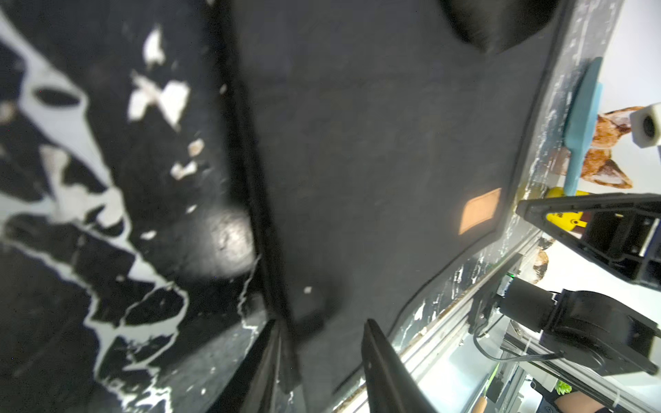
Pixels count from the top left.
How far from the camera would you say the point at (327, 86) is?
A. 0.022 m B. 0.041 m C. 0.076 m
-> C
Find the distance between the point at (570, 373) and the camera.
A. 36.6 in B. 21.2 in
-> B
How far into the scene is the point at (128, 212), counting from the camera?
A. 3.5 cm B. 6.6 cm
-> B
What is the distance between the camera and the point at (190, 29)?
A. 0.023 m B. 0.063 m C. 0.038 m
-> B
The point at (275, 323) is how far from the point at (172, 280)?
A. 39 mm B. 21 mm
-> A
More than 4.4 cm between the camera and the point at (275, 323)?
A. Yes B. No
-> A
